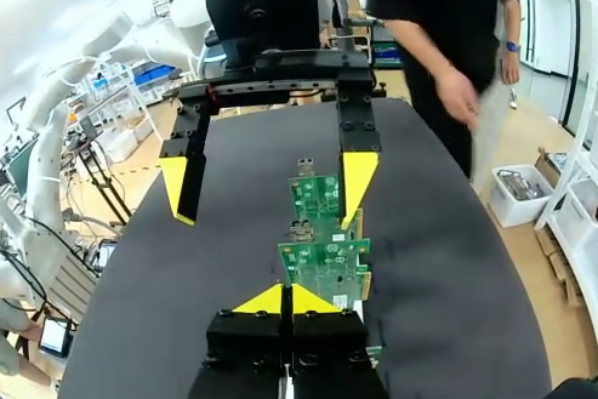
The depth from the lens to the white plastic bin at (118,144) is 2400 mm.
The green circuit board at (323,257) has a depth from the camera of 186 mm.
